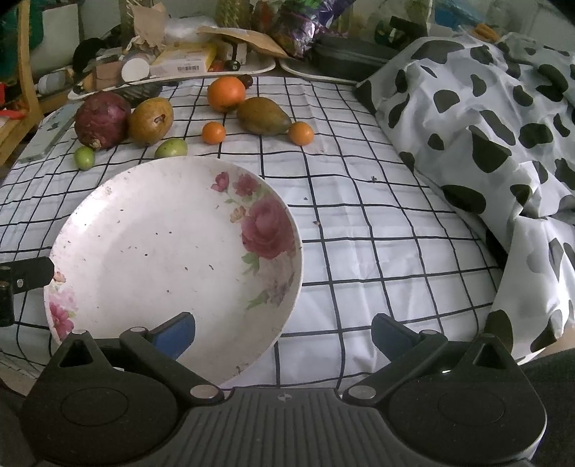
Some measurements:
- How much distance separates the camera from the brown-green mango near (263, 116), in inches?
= 11.0
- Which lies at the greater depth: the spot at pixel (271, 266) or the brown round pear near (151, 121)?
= brown round pear near (151, 121)
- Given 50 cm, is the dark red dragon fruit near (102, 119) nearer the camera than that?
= yes
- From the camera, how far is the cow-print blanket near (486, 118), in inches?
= 10.8
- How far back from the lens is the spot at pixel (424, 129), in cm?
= 29.9
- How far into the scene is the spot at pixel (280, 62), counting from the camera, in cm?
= 42.0
